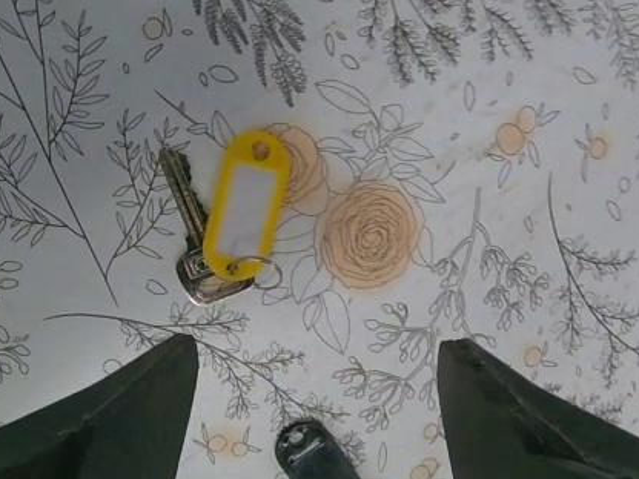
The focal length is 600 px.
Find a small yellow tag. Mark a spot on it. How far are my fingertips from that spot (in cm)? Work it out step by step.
Where the fingertips would meet: pixel (314, 353), depth ≈ 14.9 cm
Small yellow tag: pixel (252, 181), depth ≈ 19.2 cm
Ahead = object depth - fingertip depth = 19.2 - 14.9 = 4.3 cm
Right of the fingertips ≈ -2.1 cm
Down from the fingertips ≈ -4.9 cm
Total distance = √(ahead² + right² + down²) = √(4.3² + (-2.1)² + (-4.9)²) = 6.8 cm
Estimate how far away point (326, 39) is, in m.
0.190
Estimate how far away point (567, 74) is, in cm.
22.3
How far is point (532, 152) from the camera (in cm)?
22.7
